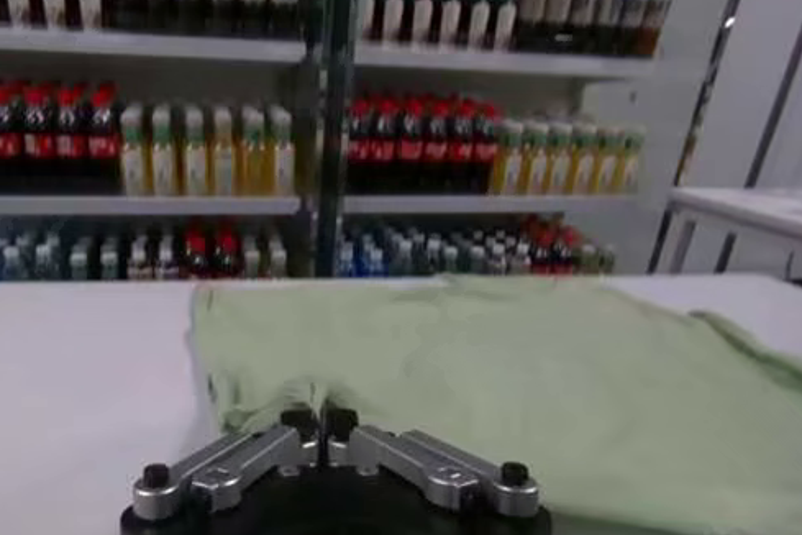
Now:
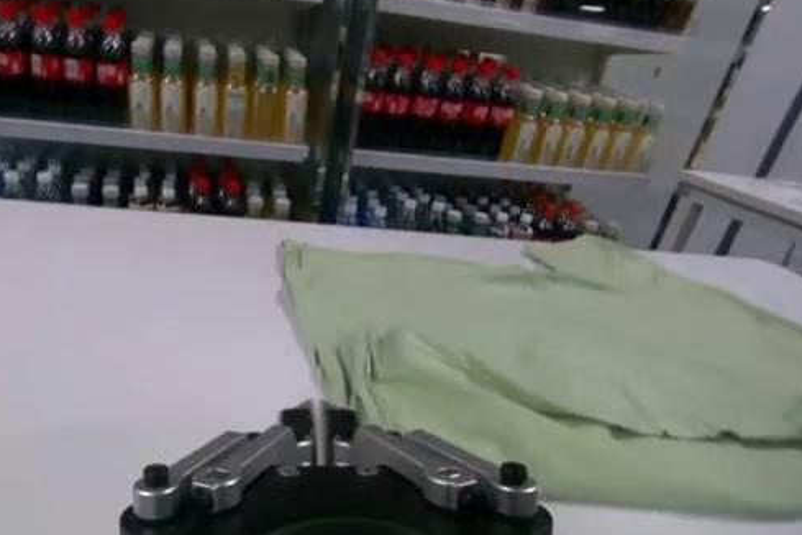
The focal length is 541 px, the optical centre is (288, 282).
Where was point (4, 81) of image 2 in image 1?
[0, 162]
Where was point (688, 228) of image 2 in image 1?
[683, 246]
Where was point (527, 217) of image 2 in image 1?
[523, 247]
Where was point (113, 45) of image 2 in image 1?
[103, 118]
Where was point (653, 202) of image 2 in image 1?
[647, 222]
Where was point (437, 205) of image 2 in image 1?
[432, 244]
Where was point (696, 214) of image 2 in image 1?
[690, 230]
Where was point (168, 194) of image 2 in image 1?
[165, 256]
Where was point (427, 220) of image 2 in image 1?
[424, 259]
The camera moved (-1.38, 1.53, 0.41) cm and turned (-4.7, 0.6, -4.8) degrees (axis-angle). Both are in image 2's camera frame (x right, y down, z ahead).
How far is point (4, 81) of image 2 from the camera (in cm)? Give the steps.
Same point in image 1: (0, 162)
Lens distortion: small
Without the rotation = (0, 162) rotated by (4.7, -0.6, 4.8) degrees = (-1, 89)
Shift in y = 89 − 81 = 8 px, too small to triangulate
Depth ≈ 117.3 cm
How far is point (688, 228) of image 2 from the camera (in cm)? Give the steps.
Same point in image 1: (683, 246)
Lens distortion: small
Without the rotation = (683, 246) rotated by (4.7, -0.6, 4.8) degrees = (680, 235)
Shift in x = 680 − 688 = -8 px, too small to triangulate
Depth ≈ 136.8 cm
